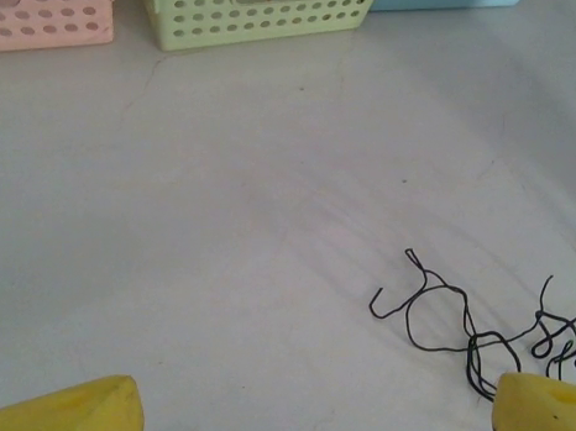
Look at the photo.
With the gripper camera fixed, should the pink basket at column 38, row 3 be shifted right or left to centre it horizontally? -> Right.
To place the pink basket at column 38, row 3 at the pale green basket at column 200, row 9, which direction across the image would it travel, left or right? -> Right.
